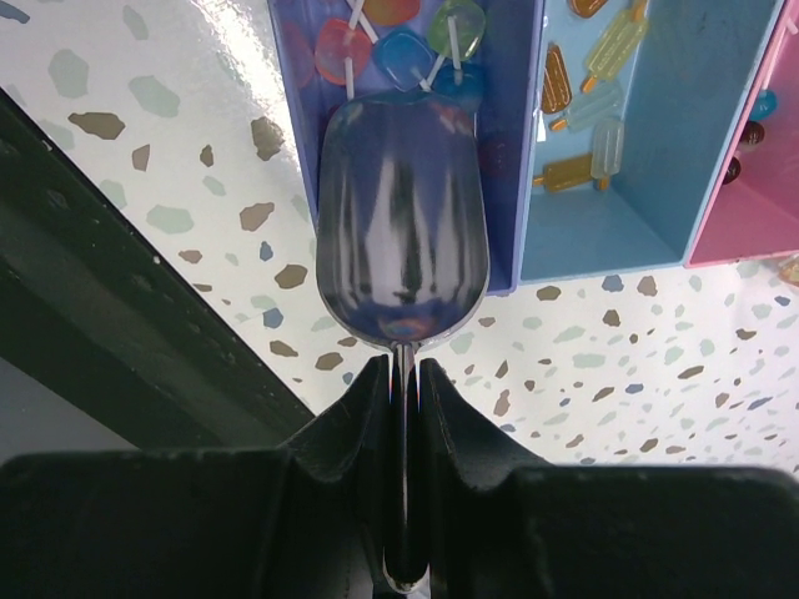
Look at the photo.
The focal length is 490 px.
Input: Say how far the tool tip is from the metal scoop. (in cm) No need to be exact. Digits only.
Output: 4
